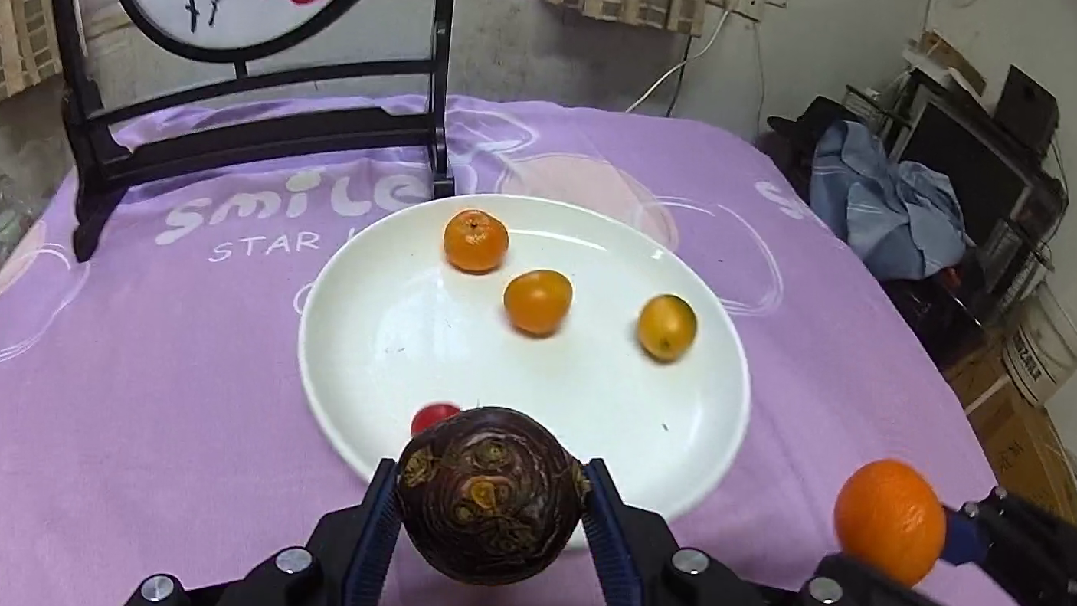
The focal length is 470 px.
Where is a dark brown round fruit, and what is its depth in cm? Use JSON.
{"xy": [494, 511], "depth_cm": 10.0}
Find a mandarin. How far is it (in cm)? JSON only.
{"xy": [475, 243], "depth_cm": 29.8}
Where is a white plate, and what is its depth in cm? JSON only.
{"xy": [375, 381], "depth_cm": 24.8}
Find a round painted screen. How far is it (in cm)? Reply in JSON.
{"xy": [253, 5], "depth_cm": 25.4}
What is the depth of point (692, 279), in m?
0.299
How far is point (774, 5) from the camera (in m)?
0.791
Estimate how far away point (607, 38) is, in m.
0.863
